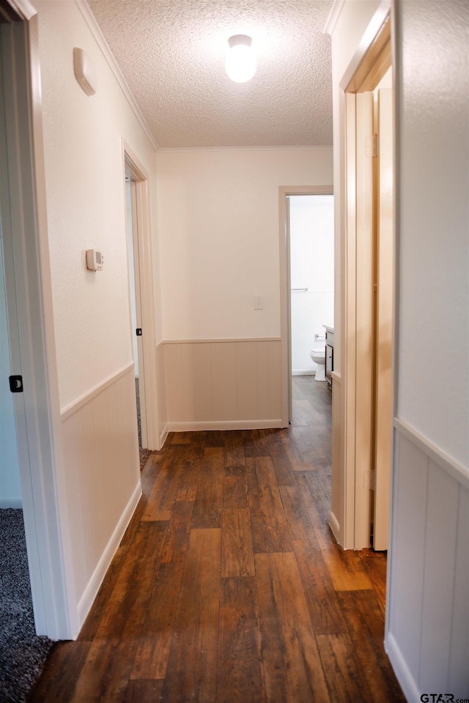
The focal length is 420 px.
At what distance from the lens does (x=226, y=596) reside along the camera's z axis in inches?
65.9

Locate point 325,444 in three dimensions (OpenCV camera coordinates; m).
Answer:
(0.71, 0.74, 3.33)

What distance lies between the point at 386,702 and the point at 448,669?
1.15ft

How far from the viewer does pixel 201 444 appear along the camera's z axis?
3.44 metres

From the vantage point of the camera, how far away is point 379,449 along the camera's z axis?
1889 mm

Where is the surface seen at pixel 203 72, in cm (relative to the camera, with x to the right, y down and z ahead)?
(-17, -152, 231)

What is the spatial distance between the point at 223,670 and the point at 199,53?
8.63ft

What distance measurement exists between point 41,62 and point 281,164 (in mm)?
2515

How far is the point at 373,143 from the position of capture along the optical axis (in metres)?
1.78

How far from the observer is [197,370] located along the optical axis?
148 inches

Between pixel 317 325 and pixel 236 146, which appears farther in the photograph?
pixel 317 325

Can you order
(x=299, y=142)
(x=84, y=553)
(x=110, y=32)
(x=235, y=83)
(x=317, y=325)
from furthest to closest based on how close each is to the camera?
(x=317, y=325) > (x=299, y=142) > (x=235, y=83) > (x=110, y=32) > (x=84, y=553)

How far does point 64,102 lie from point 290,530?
211 centimetres

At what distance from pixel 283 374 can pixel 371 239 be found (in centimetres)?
206

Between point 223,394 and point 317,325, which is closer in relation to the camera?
point 223,394

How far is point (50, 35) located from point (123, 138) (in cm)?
98

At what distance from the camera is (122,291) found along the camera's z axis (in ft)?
7.54

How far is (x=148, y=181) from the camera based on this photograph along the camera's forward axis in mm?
3135

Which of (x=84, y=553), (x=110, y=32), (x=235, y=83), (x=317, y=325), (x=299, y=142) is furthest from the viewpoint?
(x=317, y=325)

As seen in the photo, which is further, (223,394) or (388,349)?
(223,394)

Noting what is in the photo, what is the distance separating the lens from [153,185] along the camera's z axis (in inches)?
132

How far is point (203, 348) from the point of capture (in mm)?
3734

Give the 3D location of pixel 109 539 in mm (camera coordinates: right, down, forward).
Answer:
(-569, 855, 1925)
